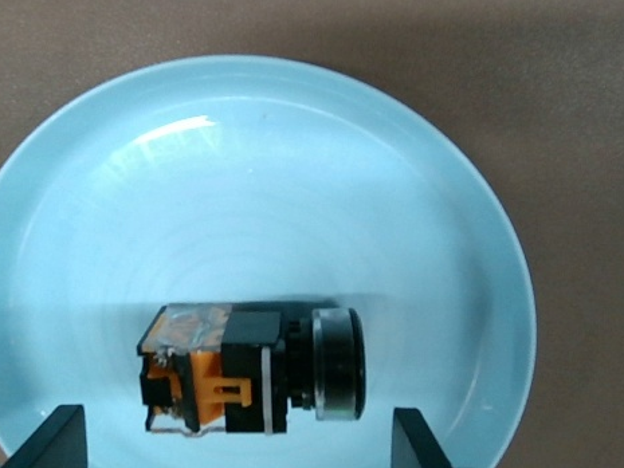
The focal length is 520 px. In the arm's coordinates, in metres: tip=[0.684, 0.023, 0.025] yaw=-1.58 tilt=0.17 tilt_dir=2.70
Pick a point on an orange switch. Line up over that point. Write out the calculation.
Orange switch: pixel (247, 374)
Going straight down, the gripper lands at: (248, 391)
Error right in the picture: about 0.005 m
Error up in the picture: about 0.026 m
Picture right, in the arm's axes = (cos(yaw), sin(yaw)) = (cos(-1.58), sin(-1.58)) = (-0.009, -1.000)
Picture up, in the arm's axes = (-sin(yaw), cos(yaw)) = (1.000, -0.009)
Move = error right * picture right + error up * picture up = 0.005 * (-0.009, -1.000) + 0.026 * (1.000, -0.009) = (0.026, -0.005) m
Goal = tip + move = (0.684, 0.023) + (0.026, -0.005) = (0.710, 0.018) m
Length of the move = sqrt(0.026^2 + (-0.005)^2) = 0.026 m
Lined up to begin with (within 0.02 m)? 0.026 >= 0.02, so no
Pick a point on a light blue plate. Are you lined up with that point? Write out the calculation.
Light blue plate: pixel (240, 168)
Going straight down, the gripper lands at: (248, 391)
Error right in the picture: about 0.001 m
Error up in the picture: about 0.082 m
Picture right, in the arm's axes = (cos(yaw), sin(yaw)) = (cos(-1.58), sin(-1.58)) = (-0.009, -1.000)
Picture up, in the arm's axes = (-sin(yaw), cos(yaw)) = (1.000, -0.009)
Move = error right * picture right + error up * picture up = 0.001 * (-0.009, -1.000) + 0.082 * (1.000, -0.009) = (0.082, -0.002) m
Goal = tip + move = (0.684, 0.023) + (0.082, -0.002) = (0.766, 0.021) m
Length of the move = sqrt(0.082^2 + (-0.002)^2) = 0.082 m
Lined up (within 0.02 m)? 0.082 >= 0.02, so no
